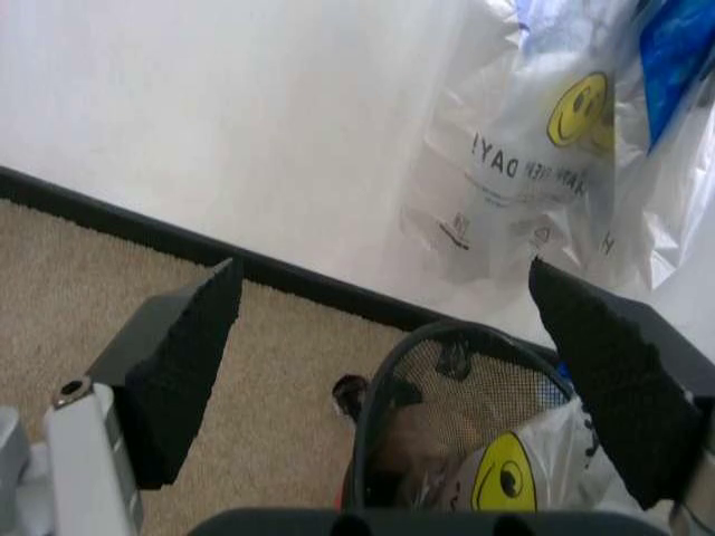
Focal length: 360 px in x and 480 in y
[request] So how far is point (571, 140) from point (40, 241) (cm)?
[reply] 71.0
[request] Would point (368, 365) be more than 40 cm from the camera in this shot?
[reply] Yes.
[request] Going by depth from the camera, is point (571, 140) the nearer one relative to point (323, 220)?
[reply] Yes.
[request] From where this photo was taken, how far away is point (154, 265) (cm)?
[reply] 56.5
[request] Give the depth of point (40, 241) relative to the camera. Answer in cm.
[reply] 52.8
[request] What is the depth separation between point (506, 135) and point (39, 258), the farther of the two (cm)?
[reply] 17.9
[request] Find the real distance, not the image one, between point (368, 365) and point (506, 135). Answer in cm.
[reply] 35.4
